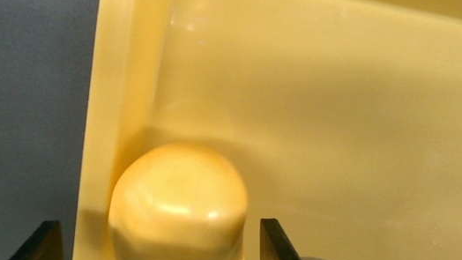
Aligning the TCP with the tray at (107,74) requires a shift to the left.
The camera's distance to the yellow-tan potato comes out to 138 mm.
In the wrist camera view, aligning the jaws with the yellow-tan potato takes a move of 8 mm right and 14 mm up.
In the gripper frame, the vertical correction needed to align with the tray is 80 mm up.
